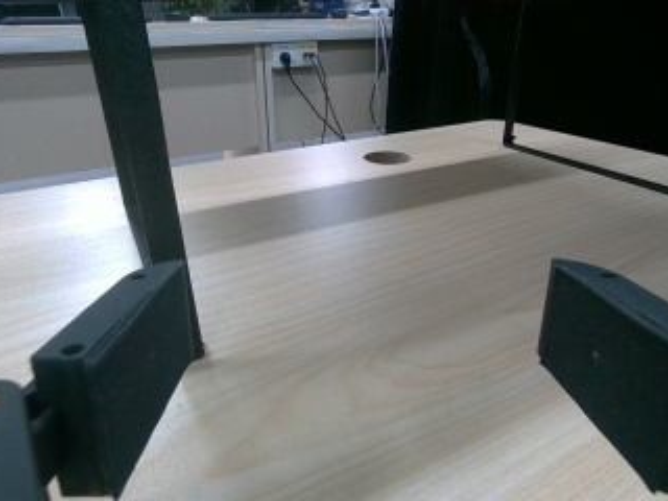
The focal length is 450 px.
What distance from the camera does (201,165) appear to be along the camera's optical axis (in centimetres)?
37.0

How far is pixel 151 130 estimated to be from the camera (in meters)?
0.13

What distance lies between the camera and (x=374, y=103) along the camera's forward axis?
1.64 meters

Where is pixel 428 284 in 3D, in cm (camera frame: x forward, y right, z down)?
(21.8, 4.5, 1.7)

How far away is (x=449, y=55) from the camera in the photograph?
135.9 cm

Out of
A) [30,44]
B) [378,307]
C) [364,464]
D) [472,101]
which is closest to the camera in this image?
[364,464]

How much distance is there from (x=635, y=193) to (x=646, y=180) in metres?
0.03

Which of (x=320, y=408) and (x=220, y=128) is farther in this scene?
(x=220, y=128)

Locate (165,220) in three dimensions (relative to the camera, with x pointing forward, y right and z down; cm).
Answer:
(14.4, -5.3, -1.0)

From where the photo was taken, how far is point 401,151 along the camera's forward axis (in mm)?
419

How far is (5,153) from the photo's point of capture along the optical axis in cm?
114.2

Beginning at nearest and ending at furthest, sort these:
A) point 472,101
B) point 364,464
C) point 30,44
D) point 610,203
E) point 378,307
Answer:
point 364,464 < point 378,307 < point 610,203 < point 30,44 < point 472,101

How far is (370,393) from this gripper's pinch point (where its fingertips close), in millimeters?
59

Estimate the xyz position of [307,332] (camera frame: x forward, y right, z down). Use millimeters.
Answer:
(184, -11, 34)

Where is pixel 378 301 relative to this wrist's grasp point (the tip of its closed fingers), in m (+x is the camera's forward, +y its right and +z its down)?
(0.091, 0.012, 0.015)

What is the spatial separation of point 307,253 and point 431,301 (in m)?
0.07

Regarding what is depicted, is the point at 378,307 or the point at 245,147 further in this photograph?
the point at 245,147

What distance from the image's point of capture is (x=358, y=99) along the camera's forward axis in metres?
1.60

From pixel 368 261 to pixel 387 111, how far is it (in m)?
1.53

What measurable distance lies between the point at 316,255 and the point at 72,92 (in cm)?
120.3

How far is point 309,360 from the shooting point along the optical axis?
0.17 metres

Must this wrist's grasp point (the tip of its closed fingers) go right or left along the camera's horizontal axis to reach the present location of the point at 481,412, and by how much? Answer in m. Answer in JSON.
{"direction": "right", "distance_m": 0.040}

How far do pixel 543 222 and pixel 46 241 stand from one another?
0.967ft

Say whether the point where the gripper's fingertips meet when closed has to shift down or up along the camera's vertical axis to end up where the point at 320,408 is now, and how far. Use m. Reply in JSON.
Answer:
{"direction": "down", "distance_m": 0.044}

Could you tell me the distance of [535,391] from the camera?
157mm

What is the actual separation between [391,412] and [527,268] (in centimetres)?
12.3

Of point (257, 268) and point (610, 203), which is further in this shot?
point (610, 203)
